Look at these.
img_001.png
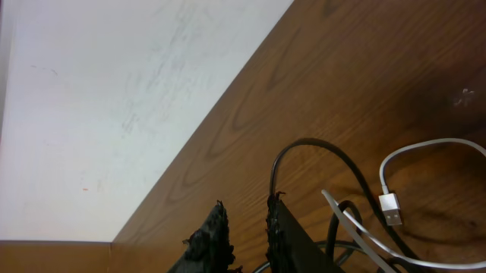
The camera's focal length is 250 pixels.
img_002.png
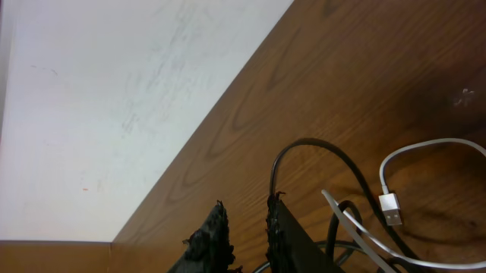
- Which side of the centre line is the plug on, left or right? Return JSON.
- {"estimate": "right"}
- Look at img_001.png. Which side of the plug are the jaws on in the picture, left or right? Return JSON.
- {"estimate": "left"}
